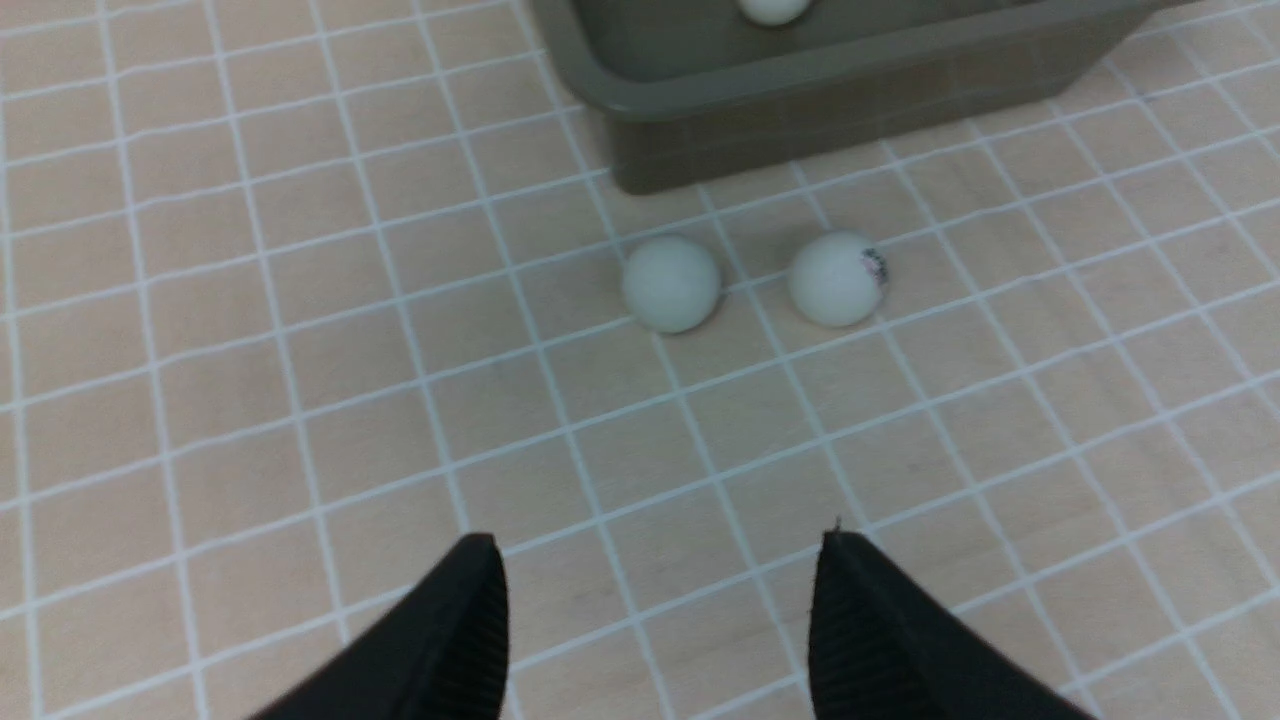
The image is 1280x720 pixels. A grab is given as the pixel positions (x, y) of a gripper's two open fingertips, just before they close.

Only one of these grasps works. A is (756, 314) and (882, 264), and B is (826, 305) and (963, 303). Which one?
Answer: A

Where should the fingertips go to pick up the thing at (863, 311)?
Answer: [[762, 268], [894, 329]]

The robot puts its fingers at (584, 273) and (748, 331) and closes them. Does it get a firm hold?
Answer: Yes

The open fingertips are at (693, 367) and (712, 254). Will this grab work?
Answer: Yes

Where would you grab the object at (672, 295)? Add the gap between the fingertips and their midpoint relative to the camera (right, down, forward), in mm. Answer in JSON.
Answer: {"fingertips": [[595, 286], [738, 315]], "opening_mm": 60, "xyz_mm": [9, -30, 374]}

